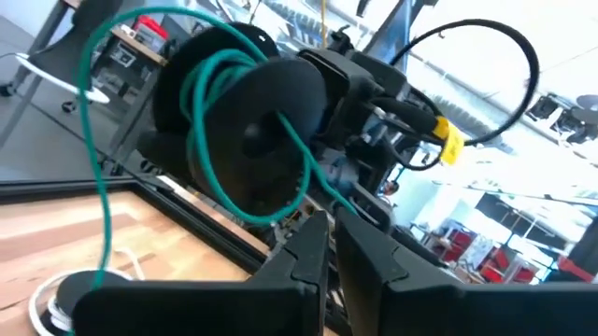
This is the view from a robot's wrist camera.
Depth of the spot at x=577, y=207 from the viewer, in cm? about 347.0 cm
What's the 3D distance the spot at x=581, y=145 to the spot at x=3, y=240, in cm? about 468.6 cm
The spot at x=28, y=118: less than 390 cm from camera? yes
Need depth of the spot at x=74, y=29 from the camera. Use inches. about 55.4 in
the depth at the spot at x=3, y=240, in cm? about 29.5 cm
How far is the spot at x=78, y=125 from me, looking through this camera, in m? about 2.783 m
